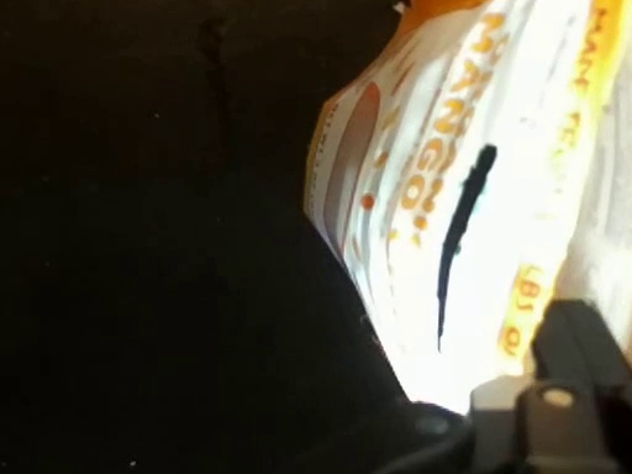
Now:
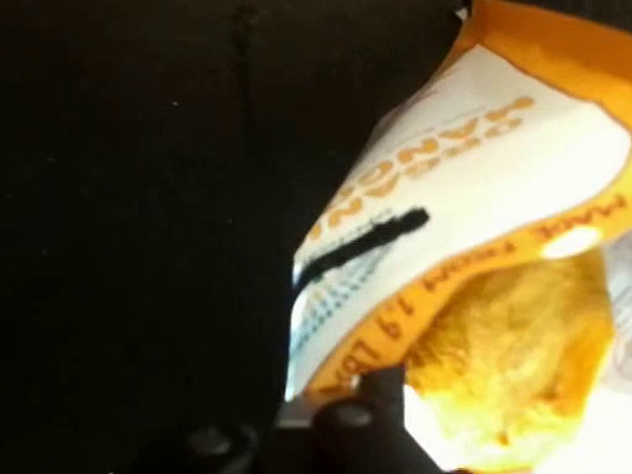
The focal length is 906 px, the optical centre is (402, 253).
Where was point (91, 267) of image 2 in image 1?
[94, 274]
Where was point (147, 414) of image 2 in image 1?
[161, 404]
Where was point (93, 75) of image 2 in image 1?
[77, 96]
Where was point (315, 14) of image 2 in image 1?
[279, 19]
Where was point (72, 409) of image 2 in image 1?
[90, 407]
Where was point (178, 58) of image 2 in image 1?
[155, 72]
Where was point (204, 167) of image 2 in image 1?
[190, 171]
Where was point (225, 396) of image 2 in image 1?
[231, 381]
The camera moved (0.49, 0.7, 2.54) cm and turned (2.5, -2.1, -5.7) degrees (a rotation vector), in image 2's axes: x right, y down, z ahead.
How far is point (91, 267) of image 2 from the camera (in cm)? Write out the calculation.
Match in image 1: (94, 274)
Lens distortion: small
Corrected for the turn = (94, 274) rotated by (-2.5, 2.1, 5.7) degrees = (128, 284)
Parallax in x = 128 - 91 = 37 px
Pixels from centre = 128 - 402 = -274 px
Depth = (focal length * move right - pixels from centre * move ahead) / parallax = (906 * 0.49 - (-274) * 2.54) / 37 = (443.94 - (-695.96)) / 37 = 1139.9 / 37 = 30.8 cm
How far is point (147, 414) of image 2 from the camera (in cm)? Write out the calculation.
Match in image 1: (161, 404)
Lens distortion: small
Corrected for the turn = (161, 404) rotated by (-2.5, 2.1, 5.7) degrees = (179, 420)
Parallax in x = 179 - 147 = 32 px
Pixels from centre = 179 - 402 = -223 px
Depth = (focal length * move right - pixels from centre * move ahead) / parallax = (906 * 0.49 - (-223) * 2.54) / 32 = (443.94 - (-566.42)) / 32 = 1010.36 / 32 = 31.6 cm
